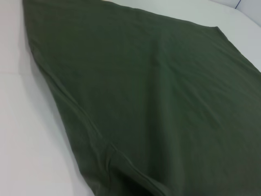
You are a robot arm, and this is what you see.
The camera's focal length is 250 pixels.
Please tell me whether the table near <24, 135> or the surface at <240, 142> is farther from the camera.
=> The surface at <240, 142>.
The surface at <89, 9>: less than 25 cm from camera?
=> No.
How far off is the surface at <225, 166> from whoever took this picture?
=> 29.9 cm.
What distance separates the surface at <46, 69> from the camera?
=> 31.8 cm.
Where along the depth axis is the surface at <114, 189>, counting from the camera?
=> 22.3 cm.
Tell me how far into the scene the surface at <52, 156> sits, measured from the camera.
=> 22.7 cm.
